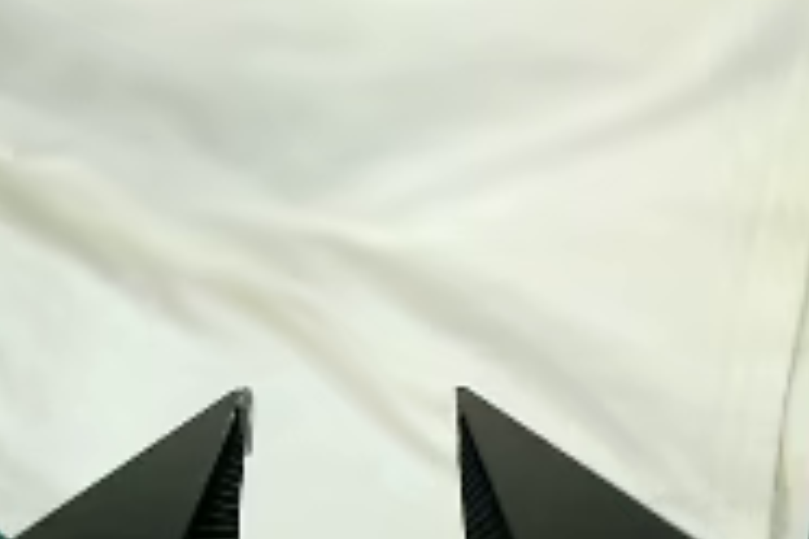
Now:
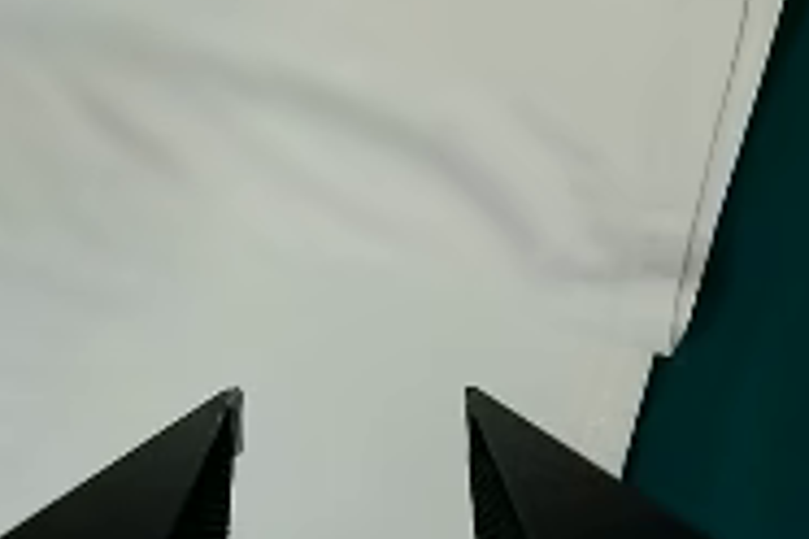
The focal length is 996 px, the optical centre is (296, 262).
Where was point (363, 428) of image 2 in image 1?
hidden
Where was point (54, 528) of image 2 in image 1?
on the gripper
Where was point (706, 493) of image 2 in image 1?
out of view
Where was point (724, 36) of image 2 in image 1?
out of view
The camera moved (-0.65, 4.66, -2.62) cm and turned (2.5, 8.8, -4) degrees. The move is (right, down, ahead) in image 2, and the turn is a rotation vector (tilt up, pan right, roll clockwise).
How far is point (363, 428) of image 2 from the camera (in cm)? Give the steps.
Match in image 1: hidden, so can't triangulate
Depth ≈ 39.2 cm
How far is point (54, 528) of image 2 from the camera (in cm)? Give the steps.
Match in image 1: it moves with the camera, so can't triangulate
Depth ≈ 11.3 cm
